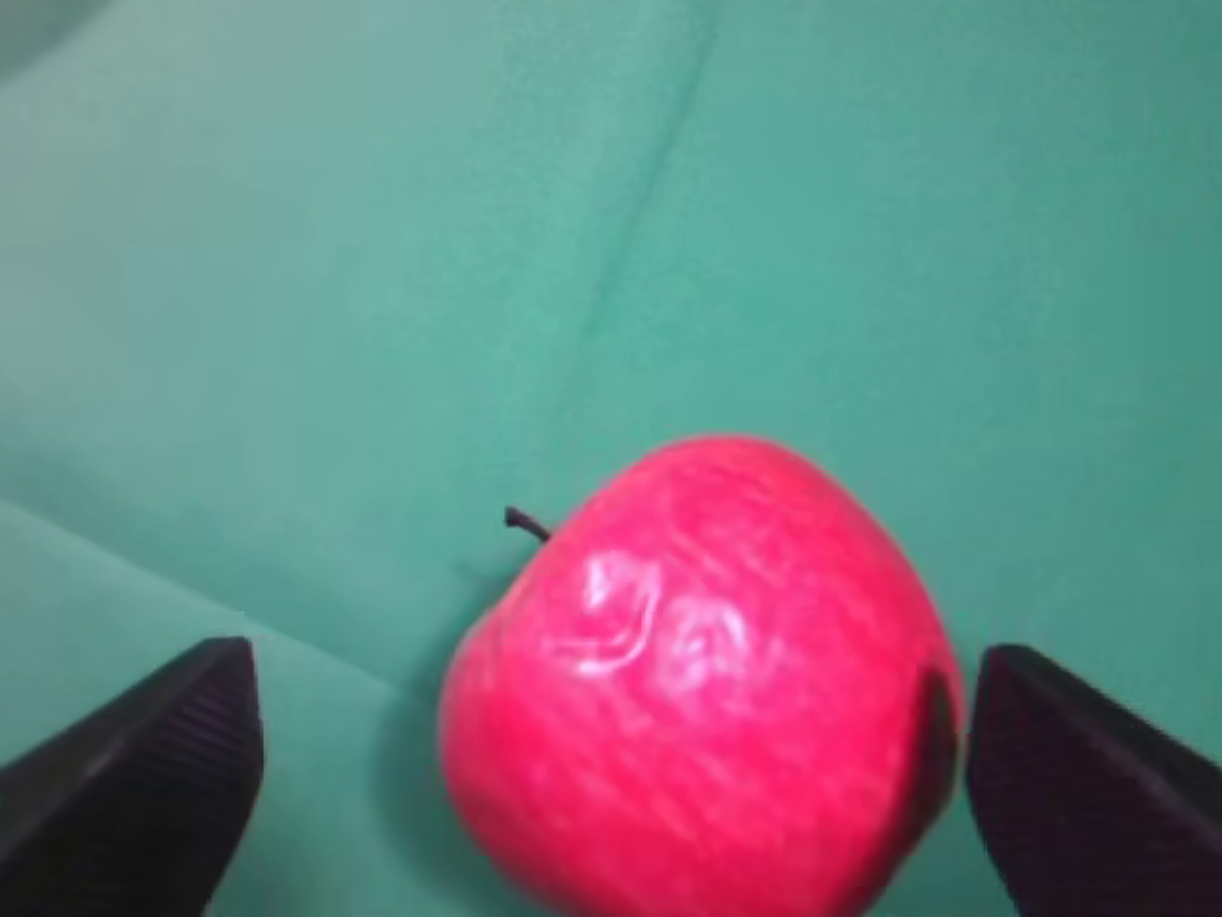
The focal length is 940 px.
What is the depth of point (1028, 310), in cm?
20.1
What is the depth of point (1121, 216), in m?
0.204
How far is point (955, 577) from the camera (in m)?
0.195
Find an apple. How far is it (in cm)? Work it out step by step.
Location: (697, 669)
Edges: (532, 560), (896, 870)
Apparent span = √((896 − 532)² + (870 − 560)²) = 478 px
Actual span ≈ 6.3 cm
Distance from the camera = focal length × actual span / apparent span = 940 × 6.3 / 478 = 12.4 cm
